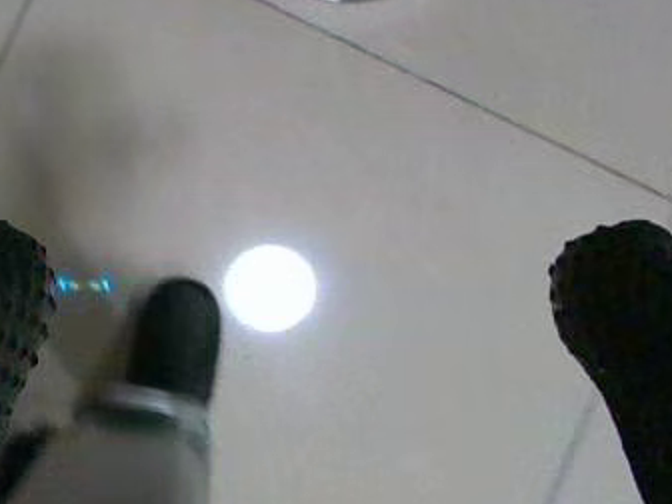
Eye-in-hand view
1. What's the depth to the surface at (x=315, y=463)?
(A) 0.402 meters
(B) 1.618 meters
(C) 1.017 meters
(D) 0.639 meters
D
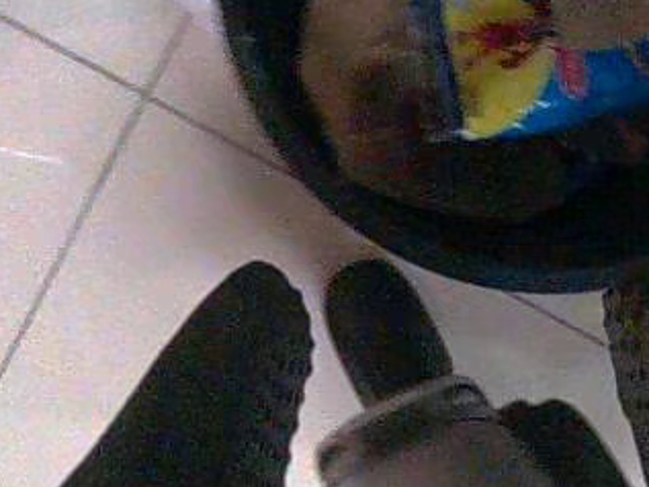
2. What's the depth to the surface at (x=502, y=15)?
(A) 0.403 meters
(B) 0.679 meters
A
